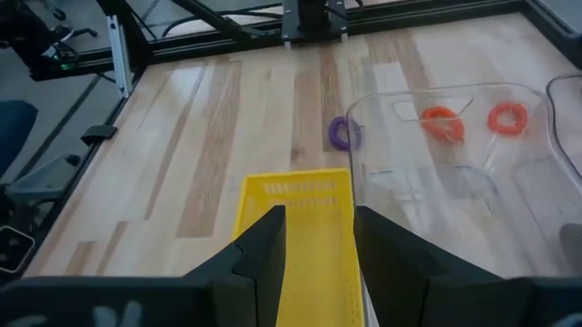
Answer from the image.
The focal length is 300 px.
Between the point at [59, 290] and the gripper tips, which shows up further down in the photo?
the point at [59, 290]

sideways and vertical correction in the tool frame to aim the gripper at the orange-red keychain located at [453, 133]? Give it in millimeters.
192 mm right, 36 mm down

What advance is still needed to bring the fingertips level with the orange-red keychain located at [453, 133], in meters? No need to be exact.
0.27 m

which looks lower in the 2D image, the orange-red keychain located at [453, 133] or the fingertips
the fingertips

